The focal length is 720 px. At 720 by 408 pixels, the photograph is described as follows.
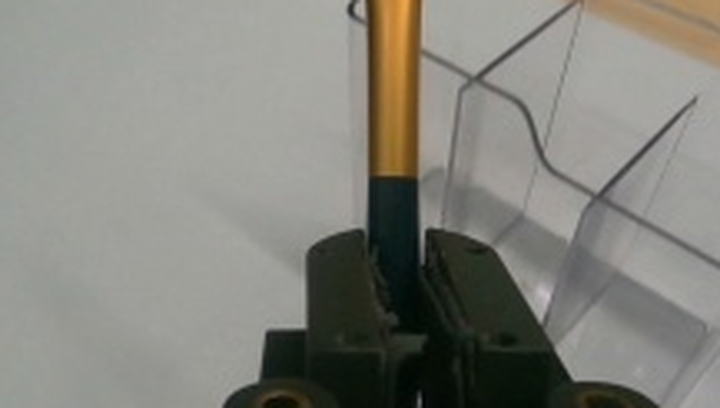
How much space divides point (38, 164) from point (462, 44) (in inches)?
8.28

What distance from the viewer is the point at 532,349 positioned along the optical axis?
0.08 m

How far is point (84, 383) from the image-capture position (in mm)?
238

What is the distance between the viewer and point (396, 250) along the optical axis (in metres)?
0.10

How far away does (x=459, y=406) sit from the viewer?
77 mm

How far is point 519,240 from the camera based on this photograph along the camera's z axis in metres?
0.21

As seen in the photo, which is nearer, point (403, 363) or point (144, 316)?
point (403, 363)

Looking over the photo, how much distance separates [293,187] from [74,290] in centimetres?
9.6

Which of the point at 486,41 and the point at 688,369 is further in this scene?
the point at 486,41

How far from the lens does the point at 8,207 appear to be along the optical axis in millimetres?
293

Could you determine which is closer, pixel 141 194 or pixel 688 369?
pixel 688 369

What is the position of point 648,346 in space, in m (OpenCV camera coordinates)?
(0.098, 0.049, 0.247)

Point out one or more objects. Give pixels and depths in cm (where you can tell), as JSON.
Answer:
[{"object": "organizer", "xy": [638, 147]}, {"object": "fan brush", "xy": [389, 64], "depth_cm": 9.5}]

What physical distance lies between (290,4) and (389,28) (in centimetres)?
31.2

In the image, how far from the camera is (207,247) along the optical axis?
0.28 metres

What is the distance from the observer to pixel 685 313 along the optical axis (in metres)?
0.18

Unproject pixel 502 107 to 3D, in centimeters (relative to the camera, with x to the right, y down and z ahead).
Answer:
(3.5, -2.3, 18.2)

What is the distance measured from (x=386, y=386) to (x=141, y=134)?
272 millimetres
